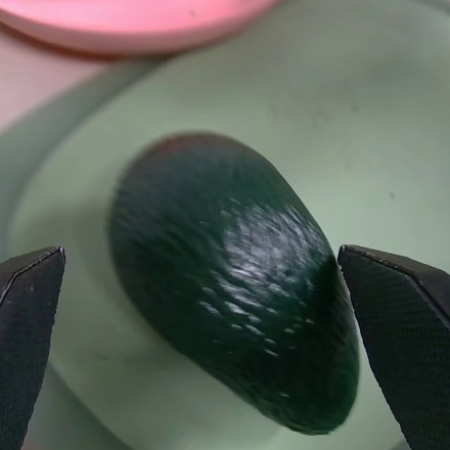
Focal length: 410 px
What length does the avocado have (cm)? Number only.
8.5
